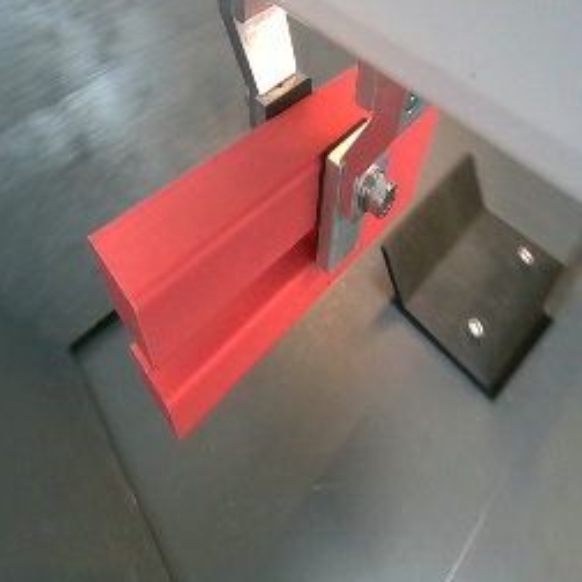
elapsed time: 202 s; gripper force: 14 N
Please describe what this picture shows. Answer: A red, grooved object appears to be held between two metal gripper fingers above a dark grey surface, with a dark angled bracket with two shiny fasteners to the right.
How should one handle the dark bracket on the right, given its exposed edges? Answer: Carefully, avoiding its edges and corners
Depth check: which is nearer the camera, point (93, 543) or point (271, 446)? Answer: Point (93, 543).
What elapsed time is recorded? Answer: 202 s
How far away from the viewer does point (271, 190) sit? Roughly is fine. Write numbers in words. Answer: Four inches.
What's the z-distance of point (112, 262) from the camera? Roughly is fine. Write numbers in words. Answer: Four inches.
Depth to the block near (215, 262), please. Roughly is fine. Write numbers in words. Answer: Four inches.
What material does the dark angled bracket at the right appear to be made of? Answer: Metal, by its appearance
